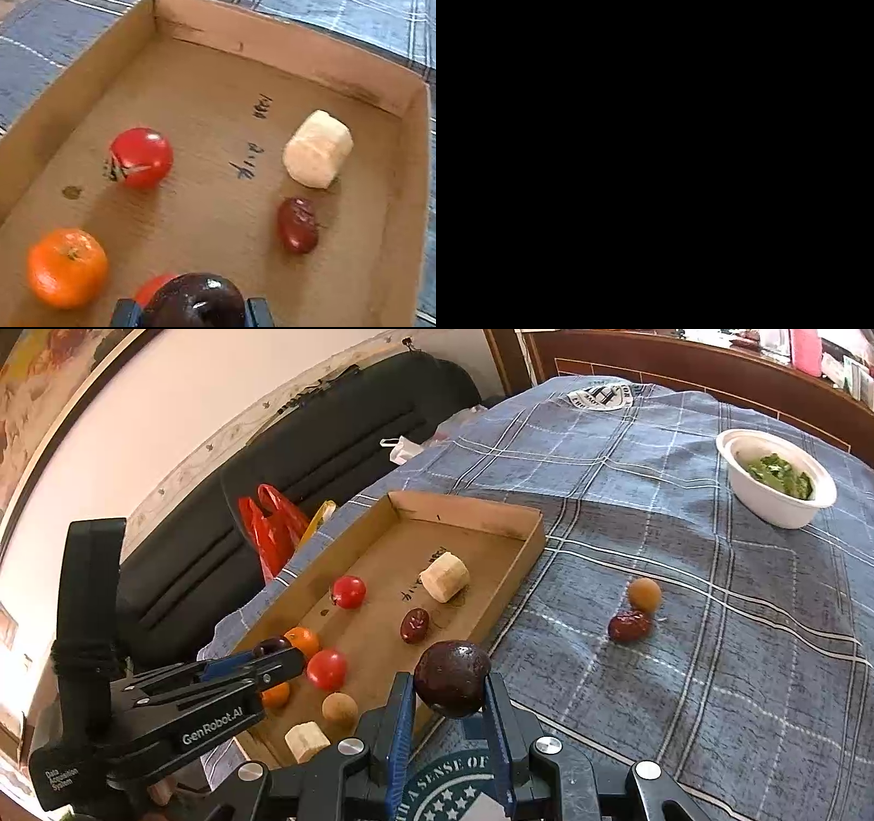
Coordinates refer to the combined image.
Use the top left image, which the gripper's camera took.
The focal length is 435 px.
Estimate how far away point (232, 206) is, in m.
0.228
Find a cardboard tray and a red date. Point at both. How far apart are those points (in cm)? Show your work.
Cardboard tray: at (415, 231), depth ≈ 19.6 cm
Red date: at (297, 224), depth ≈ 20.7 cm
Difference in the image plane ≈ 6.1 cm
Depth difference = 20.7 - 19.6 = 1.1 cm
Straight-line distance = √(difference in the image plane² + depth difference²) = √(6.1² + 1.1²) = 6.2 cm
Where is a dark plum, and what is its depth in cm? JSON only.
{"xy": [192, 323], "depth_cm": 10.5}
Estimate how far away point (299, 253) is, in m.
0.215
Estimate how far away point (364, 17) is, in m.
0.349
